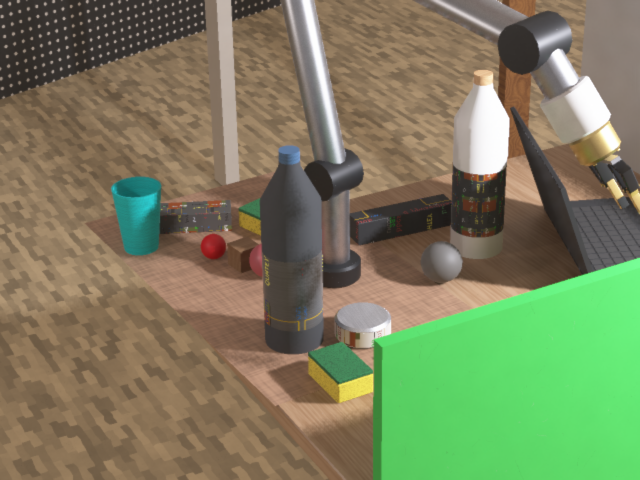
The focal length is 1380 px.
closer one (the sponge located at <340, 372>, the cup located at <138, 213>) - the sponge
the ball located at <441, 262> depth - 2.18 metres
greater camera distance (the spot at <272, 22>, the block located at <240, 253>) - the spot at <272, 22>
